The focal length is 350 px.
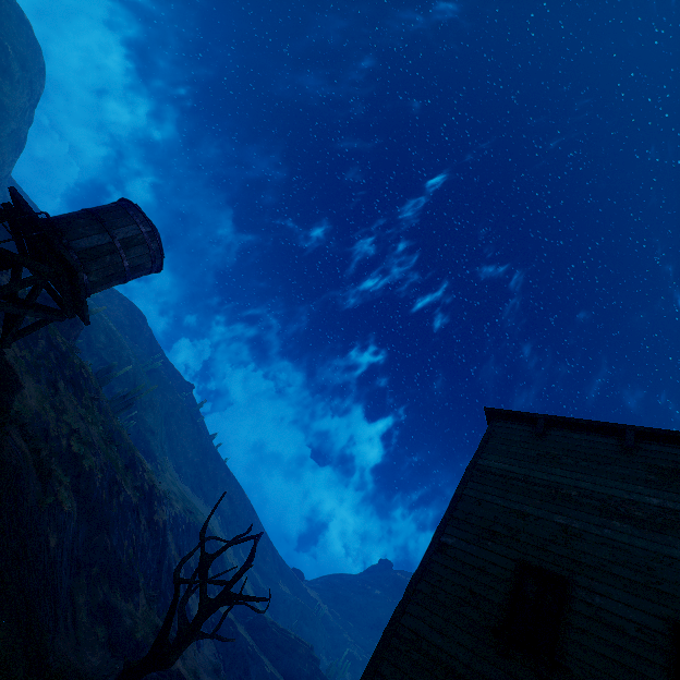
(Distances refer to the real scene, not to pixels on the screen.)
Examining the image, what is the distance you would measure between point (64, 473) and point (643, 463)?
73.7 ft

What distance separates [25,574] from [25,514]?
75.1 inches

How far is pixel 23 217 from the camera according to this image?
9.05m

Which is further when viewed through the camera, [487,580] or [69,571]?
[69,571]

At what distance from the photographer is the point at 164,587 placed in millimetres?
25597

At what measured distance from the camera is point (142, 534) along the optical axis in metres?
23.5

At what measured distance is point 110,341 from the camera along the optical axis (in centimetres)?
5438

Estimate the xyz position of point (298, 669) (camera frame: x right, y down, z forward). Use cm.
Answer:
(-519, 4049, 4263)

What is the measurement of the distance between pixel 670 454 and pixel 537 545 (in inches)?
141

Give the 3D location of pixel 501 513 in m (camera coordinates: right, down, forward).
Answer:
(3.41, 3.66, 7.36)

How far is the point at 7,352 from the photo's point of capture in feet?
57.5

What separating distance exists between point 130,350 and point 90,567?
47.9m

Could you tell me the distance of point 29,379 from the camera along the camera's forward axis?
17973mm

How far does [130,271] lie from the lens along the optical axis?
11.5 m

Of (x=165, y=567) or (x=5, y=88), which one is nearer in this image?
(x=165, y=567)

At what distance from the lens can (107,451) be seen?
22810mm

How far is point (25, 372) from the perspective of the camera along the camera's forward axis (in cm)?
1804

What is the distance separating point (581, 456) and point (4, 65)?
9081 centimetres

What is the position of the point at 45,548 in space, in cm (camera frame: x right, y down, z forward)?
(-968, 684, 1134)

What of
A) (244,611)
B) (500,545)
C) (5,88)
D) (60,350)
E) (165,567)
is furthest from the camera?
(5,88)

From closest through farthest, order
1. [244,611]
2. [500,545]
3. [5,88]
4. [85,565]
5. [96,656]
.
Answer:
[500,545]
[96,656]
[85,565]
[244,611]
[5,88]

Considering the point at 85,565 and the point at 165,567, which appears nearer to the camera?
the point at 85,565

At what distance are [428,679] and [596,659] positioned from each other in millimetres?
2403
